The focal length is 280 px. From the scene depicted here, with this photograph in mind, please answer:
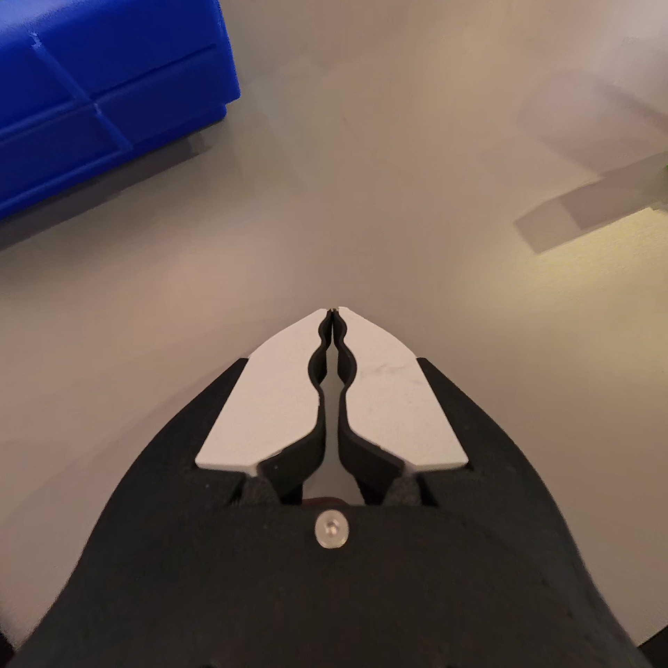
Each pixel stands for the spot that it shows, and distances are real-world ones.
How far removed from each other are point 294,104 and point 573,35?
199 mm

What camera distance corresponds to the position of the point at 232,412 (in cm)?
7.5

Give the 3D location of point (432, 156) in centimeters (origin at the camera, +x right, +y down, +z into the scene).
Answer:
(6.3, -11.3, 17.8)

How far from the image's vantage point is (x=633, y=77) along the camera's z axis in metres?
0.191

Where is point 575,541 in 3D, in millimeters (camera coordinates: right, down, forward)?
(137, 117, 158)

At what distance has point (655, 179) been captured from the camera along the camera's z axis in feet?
0.604

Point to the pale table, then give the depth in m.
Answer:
[361, 181], 0.174 m

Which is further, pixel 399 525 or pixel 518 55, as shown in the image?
pixel 518 55

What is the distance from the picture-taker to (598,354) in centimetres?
17.0

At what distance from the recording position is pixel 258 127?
0.572 feet

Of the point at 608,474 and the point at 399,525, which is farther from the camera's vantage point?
the point at 608,474

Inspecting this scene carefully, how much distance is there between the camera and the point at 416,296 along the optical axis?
16.9cm

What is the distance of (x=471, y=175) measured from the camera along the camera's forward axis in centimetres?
17.8

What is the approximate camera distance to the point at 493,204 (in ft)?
0.581

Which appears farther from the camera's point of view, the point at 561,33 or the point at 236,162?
the point at 561,33

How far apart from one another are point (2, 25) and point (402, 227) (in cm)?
17.3

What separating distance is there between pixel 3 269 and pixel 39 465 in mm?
110

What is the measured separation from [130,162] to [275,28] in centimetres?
12.8
